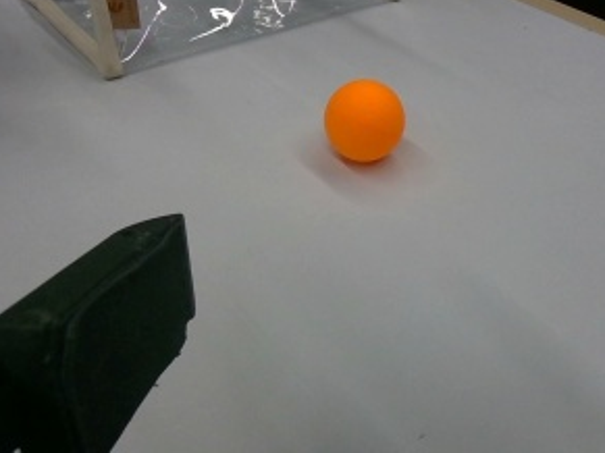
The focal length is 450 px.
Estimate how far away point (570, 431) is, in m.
0.148
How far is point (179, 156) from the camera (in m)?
0.226
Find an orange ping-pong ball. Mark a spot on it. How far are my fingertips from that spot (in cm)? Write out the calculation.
Where the fingertips would meet: at (407, 229), depth ≈ 11.2 cm
Orange ping-pong ball: at (364, 119), depth ≈ 20.9 cm
Forward = object depth − fingertip depth = 20.9 − 11.2 = 9.7 cm
Right of the fingertips ≈ -1.2 cm
Down from the fingertips ≈ -4.5 cm
Distance = √(forward² + right² + down²) = √(9.7² + (-1.2)² + (-4.5)²) = 10.8 cm
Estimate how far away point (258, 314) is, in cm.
16.8
